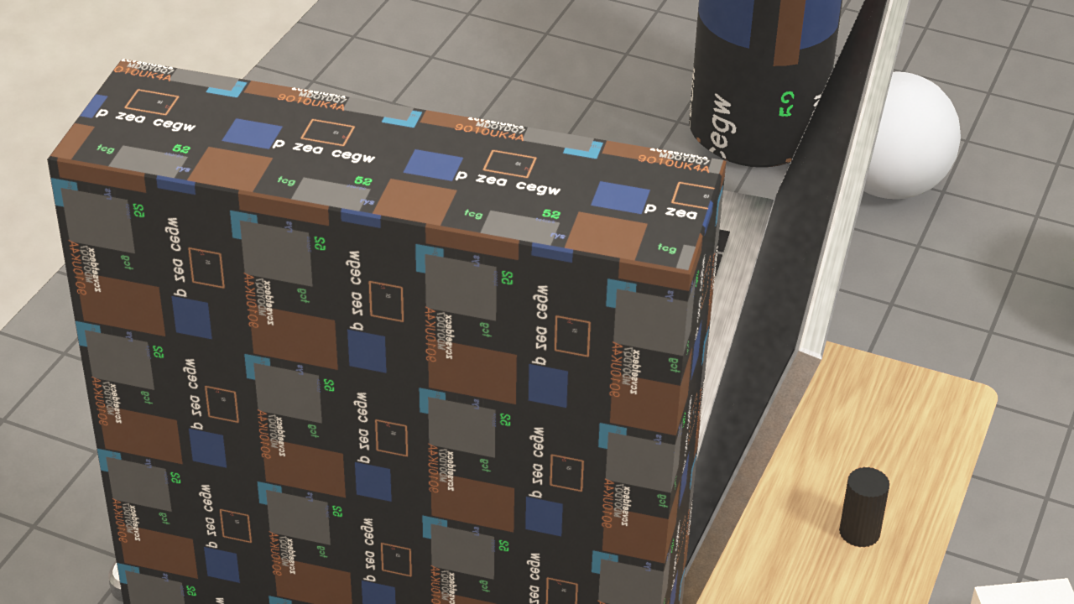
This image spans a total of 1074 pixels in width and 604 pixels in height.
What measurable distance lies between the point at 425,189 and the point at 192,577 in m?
0.193

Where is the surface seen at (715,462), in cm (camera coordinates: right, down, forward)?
(6.9, 6.2, 79.1)

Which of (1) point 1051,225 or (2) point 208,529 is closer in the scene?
(2) point 208,529

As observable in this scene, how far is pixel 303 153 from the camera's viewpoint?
23.48 inches

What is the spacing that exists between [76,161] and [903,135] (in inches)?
20.82

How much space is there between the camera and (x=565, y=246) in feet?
1.857

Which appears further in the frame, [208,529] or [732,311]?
[732,311]

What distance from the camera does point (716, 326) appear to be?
0.962 metres

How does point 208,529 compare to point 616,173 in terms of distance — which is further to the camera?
point 208,529

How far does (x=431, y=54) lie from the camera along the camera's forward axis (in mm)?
1152

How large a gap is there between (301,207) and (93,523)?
34.3 centimetres

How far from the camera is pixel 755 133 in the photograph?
1.056 m

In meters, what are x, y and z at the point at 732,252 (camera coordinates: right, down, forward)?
(0.097, -0.025, 1.004)

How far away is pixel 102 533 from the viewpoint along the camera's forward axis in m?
0.872

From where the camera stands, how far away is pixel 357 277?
0.592 metres

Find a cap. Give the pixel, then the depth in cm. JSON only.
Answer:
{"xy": [864, 507], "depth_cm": 85.8}

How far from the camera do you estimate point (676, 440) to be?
1.983 ft

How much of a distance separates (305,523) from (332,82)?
1.647 ft
